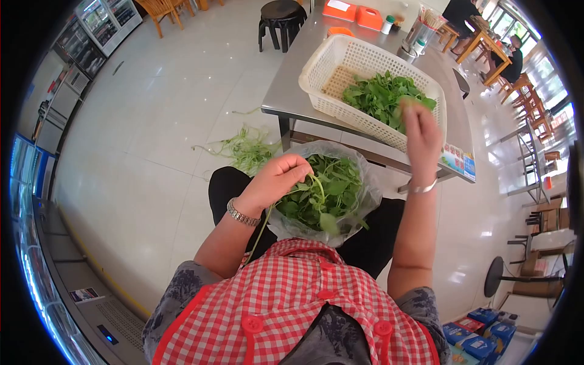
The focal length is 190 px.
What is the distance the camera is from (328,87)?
1.616ft

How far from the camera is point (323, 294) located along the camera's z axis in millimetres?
227

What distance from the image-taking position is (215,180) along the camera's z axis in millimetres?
506

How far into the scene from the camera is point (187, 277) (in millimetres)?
224

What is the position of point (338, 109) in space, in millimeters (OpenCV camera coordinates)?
(98, -186, 409)

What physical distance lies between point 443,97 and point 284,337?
0.656 metres

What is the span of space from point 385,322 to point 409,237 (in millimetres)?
167

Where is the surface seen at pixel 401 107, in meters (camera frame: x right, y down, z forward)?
(0.157, -0.121, 0.231)

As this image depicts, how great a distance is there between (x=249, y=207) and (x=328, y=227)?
0.165 m

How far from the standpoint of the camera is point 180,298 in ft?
0.577

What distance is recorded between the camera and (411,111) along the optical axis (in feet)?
0.733

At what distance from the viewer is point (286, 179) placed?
1.006 ft

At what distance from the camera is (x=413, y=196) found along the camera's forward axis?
0.913 feet

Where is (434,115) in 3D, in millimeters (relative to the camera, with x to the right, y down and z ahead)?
(394, -208, 401)

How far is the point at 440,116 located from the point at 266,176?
484 mm

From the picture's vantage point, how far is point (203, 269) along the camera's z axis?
265 mm

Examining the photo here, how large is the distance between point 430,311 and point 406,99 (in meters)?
0.321
